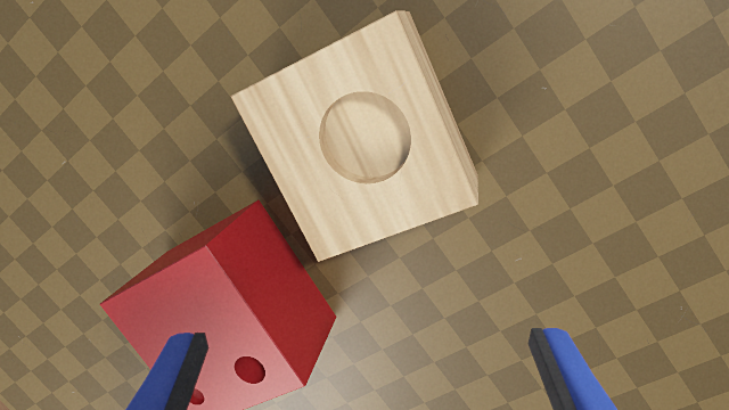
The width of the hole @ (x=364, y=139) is 4.1 cm.
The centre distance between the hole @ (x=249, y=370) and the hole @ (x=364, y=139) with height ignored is 13.0 cm.
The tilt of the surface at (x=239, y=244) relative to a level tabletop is 90 deg.
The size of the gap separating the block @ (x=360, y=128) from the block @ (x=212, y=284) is 3.5 cm.
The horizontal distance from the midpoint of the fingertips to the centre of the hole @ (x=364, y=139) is 2.9 cm.
